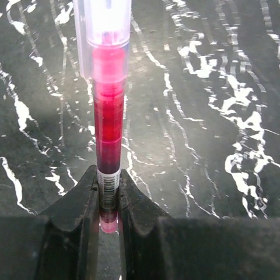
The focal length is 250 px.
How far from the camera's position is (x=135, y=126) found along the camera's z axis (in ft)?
0.86

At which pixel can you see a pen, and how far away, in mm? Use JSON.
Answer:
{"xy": [109, 117], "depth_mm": 80}

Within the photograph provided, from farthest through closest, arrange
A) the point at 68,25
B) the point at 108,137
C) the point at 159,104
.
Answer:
the point at 159,104 > the point at 68,25 > the point at 108,137

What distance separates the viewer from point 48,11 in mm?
227

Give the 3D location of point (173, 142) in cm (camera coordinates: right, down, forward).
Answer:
(3.5, 0.3, 27.6)

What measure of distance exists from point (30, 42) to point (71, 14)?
0.154 feet

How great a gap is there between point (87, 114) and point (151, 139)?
0.237 feet

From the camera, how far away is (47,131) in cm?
23.9

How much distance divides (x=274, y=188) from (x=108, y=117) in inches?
11.80

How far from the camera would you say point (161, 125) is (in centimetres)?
27.0

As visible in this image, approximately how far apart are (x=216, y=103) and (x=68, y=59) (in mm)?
162

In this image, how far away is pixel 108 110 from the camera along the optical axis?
0.08m

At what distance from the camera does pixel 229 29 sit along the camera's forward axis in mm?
277

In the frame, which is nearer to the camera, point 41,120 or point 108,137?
point 108,137

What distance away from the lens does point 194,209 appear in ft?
0.96

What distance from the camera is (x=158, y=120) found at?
26.8 centimetres

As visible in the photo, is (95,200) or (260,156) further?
(260,156)

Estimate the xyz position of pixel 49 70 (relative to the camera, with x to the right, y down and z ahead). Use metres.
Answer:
(-0.087, -0.067, 0.233)
